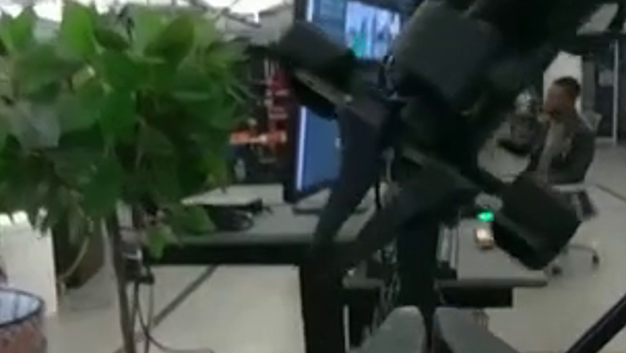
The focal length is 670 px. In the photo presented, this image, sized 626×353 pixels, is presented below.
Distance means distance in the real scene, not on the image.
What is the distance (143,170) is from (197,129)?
47 mm

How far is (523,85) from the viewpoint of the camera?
34.5cm

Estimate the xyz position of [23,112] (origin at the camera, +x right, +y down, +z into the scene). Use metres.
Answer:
(-0.174, -0.038, 0.423)

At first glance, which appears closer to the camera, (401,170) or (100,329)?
(401,170)

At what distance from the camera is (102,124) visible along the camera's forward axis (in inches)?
17.62

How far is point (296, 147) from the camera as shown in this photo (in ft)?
3.60

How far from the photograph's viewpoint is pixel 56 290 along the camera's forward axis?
412.2cm

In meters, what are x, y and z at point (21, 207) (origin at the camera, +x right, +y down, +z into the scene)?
(-0.190, 0.021, 0.454)

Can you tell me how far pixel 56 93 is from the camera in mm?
437

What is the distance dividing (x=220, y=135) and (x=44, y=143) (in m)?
0.12

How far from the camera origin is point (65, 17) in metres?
0.46

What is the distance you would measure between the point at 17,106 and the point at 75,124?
1.35 inches

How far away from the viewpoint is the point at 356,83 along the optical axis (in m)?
0.35

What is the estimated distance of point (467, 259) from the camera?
1.29 metres

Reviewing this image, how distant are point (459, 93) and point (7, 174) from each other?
0.29 m

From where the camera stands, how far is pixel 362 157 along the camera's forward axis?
342mm

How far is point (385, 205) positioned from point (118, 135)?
0.20 metres

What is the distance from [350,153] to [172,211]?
21.2 cm

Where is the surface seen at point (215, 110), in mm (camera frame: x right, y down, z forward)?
(-68, -46, 488)
